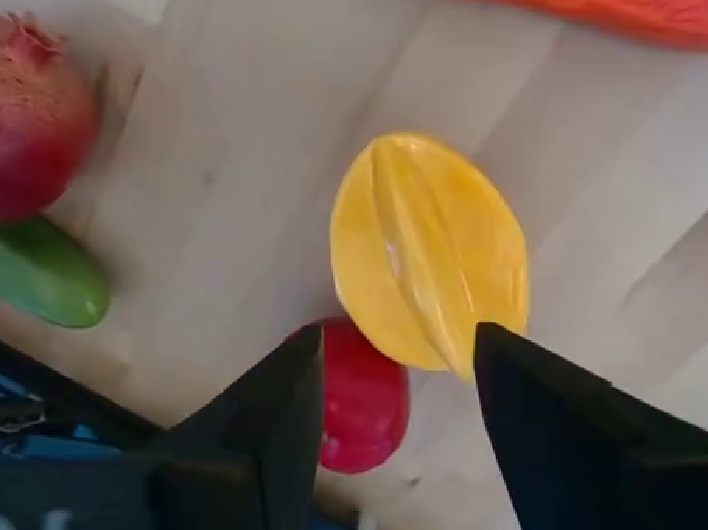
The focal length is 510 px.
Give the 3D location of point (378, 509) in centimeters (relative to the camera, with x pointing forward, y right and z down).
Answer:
(29.4, 1.4, 14.4)

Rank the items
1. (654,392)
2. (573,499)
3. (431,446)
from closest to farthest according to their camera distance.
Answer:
(573,499) < (654,392) < (431,446)

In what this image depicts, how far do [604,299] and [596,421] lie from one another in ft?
0.549

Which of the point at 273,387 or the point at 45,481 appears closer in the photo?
the point at 45,481

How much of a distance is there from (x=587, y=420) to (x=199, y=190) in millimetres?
196

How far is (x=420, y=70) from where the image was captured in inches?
7.68

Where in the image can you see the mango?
(428, 249)

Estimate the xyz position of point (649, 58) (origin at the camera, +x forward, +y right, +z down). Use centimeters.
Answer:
(17.9, 10.5, -7.3)

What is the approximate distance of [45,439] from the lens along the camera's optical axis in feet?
0.871

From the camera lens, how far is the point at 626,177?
0.643 feet

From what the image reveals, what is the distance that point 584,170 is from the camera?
0.198 metres

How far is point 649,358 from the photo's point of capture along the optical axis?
0.222 meters

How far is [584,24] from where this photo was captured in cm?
17.8

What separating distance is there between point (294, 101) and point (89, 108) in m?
0.080

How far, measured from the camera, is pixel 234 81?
20.5 cm

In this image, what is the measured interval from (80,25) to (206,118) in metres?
0.063

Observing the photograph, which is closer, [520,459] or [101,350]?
[520,459]

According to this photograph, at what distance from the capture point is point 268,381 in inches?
3.07
